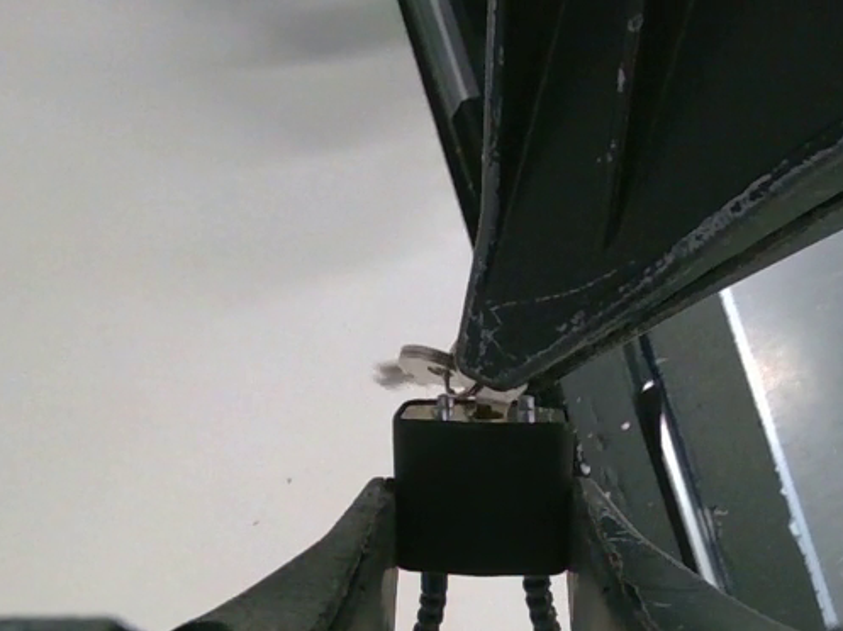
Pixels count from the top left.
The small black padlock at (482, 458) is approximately 1.3 in in width.
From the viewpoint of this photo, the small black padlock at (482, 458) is 5.2 in away.
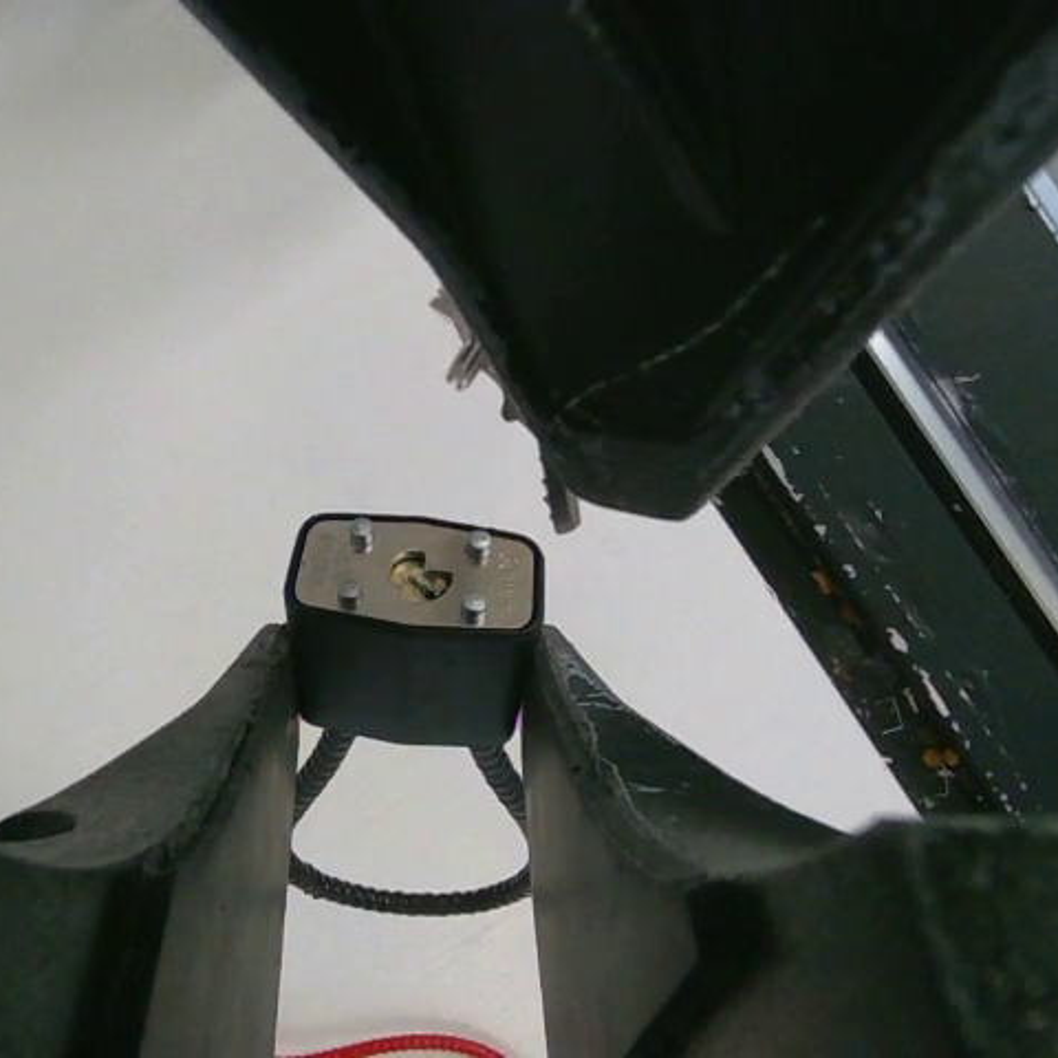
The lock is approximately 1.3 in in width.
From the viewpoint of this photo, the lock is 4.8 in away.
